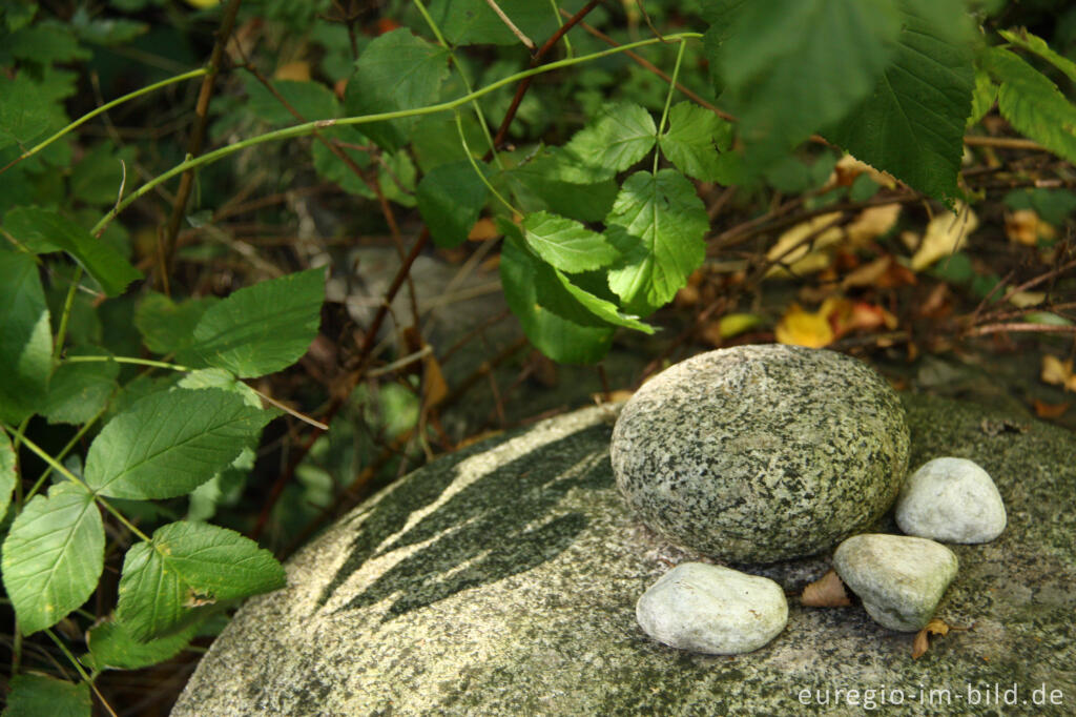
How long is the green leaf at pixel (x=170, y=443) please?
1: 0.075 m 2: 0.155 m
1
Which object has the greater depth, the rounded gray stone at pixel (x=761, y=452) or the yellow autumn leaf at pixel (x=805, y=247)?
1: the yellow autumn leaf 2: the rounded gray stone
1
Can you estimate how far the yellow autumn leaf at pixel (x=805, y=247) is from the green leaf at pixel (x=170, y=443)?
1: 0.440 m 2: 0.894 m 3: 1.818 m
1
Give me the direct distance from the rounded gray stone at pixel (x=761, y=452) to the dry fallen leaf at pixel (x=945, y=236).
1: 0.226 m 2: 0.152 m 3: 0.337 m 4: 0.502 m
3
